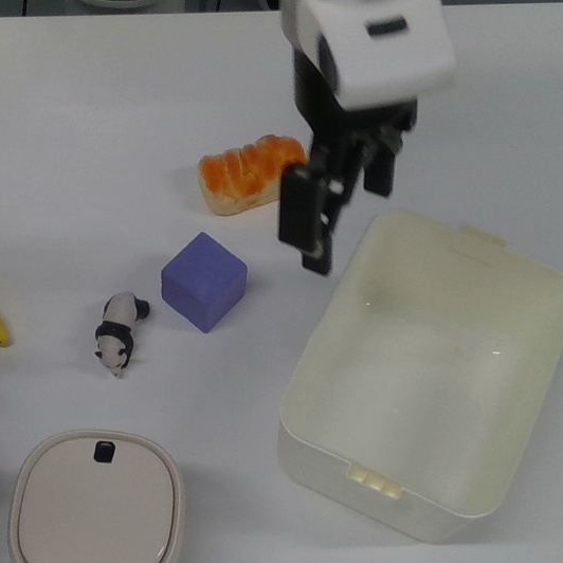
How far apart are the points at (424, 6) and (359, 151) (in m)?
0.119
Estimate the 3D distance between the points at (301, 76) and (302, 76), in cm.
0.1
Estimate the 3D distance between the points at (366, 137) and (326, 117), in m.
0.054
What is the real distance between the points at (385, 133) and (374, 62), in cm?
13.6
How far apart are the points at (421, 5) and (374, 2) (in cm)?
2.6
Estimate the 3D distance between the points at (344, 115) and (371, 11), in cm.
7.8
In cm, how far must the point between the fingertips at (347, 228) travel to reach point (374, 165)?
5.0
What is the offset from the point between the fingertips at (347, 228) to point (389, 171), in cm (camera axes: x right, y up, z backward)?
3.1, 4.1, 0.3
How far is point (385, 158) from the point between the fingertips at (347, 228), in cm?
5.7
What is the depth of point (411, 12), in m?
0.504
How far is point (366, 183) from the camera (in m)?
0.715
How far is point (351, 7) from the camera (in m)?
0.506
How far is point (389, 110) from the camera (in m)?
0.575
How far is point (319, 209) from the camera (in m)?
0.603
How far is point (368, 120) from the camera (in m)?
0.574
